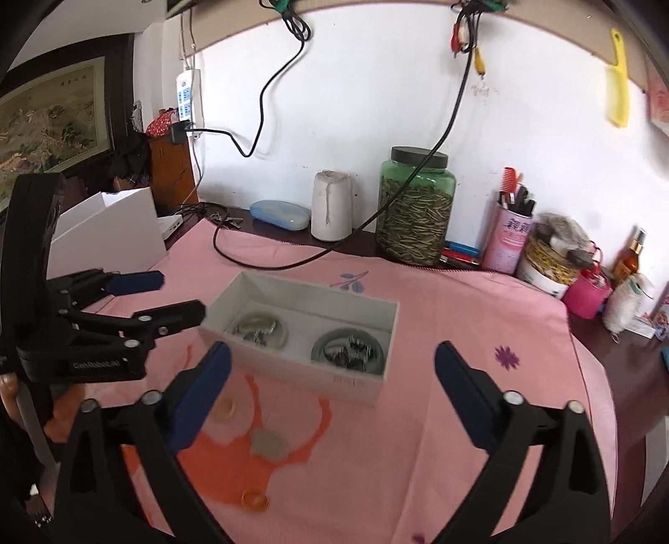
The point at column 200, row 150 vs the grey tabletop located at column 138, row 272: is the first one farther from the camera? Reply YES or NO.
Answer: Not in the image
The pale disc located at column 269, row 443 — depth?
Answer: Approximately 17.4 centimeters
